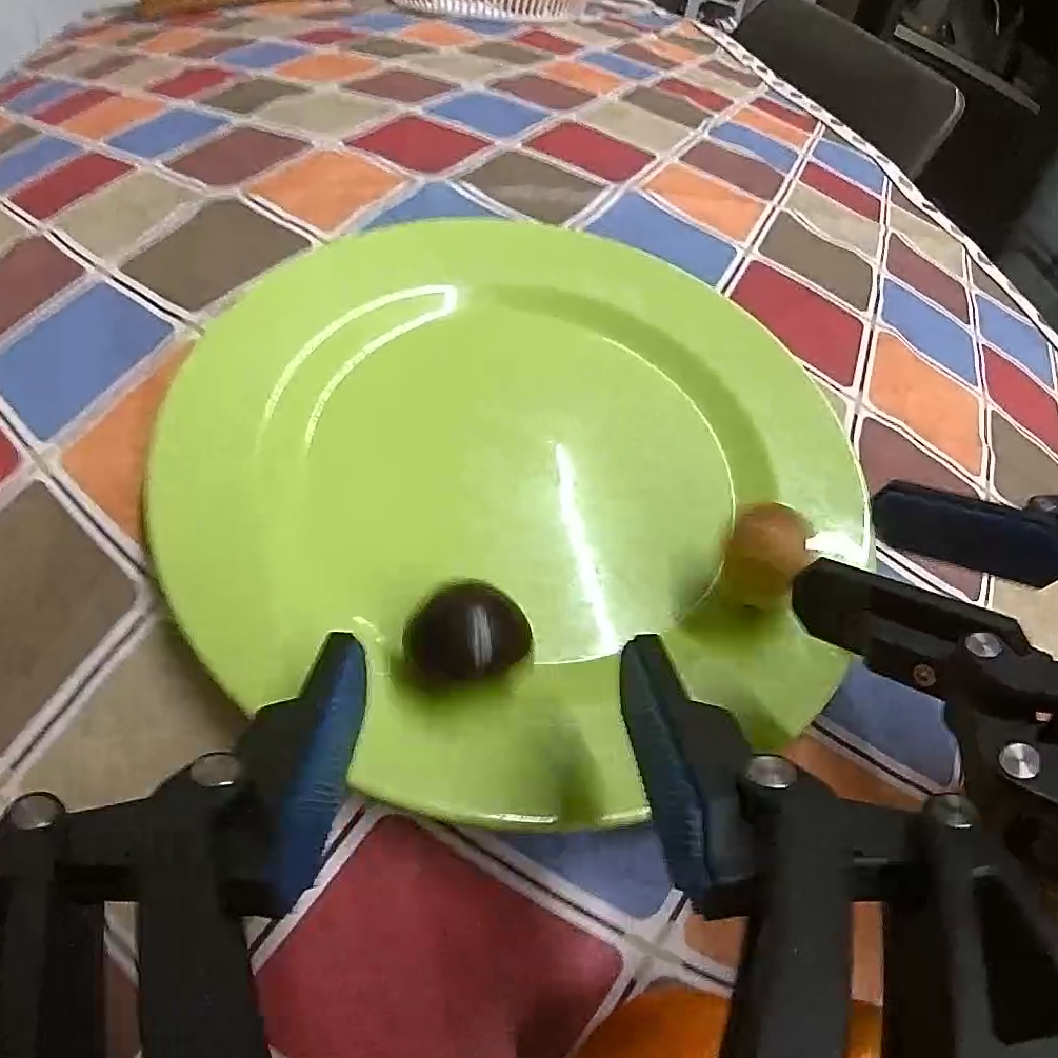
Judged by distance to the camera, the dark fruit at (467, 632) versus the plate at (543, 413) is closer.
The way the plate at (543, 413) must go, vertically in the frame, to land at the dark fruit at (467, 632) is down.
